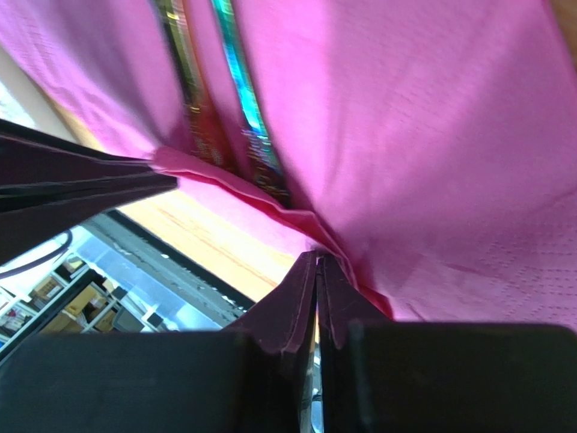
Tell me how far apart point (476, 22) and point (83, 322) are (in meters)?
4.654

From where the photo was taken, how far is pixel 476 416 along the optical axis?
28mm

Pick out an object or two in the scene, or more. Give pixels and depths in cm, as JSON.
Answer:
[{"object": "utensils", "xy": [244, 117], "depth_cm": 12.2}, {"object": "napkin", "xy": [443, 135], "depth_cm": 8.2}]

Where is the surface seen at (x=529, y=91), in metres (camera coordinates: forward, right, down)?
(0.065, 0.043, -0.022)

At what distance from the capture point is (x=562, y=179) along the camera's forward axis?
72 millimetres

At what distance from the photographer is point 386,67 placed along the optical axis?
80 mm

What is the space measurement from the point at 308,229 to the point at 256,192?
0.023 m

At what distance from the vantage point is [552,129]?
0.067 m

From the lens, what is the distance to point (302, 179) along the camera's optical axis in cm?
12.7

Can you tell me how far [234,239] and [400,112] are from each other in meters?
0.152

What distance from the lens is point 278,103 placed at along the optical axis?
0.109m

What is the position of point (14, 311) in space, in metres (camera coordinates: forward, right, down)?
(3.884, -2.619, 0.913)

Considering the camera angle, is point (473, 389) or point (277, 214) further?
point (277, 214)

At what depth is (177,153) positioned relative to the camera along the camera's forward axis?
6.15 inches

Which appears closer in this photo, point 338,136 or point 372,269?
point 338,136

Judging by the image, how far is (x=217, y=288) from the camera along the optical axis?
1.138 feet

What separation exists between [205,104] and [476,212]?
0.091 metres

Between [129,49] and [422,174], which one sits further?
[129,49]
